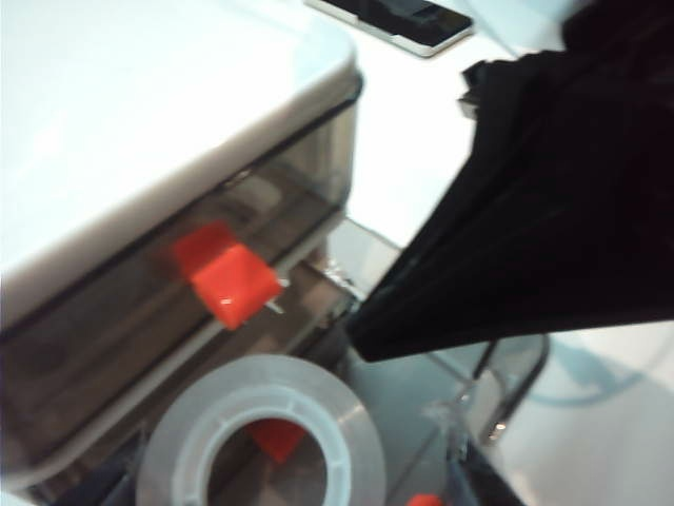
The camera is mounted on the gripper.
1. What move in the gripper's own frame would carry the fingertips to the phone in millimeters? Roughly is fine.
right: 73, up: 48, forward: 427
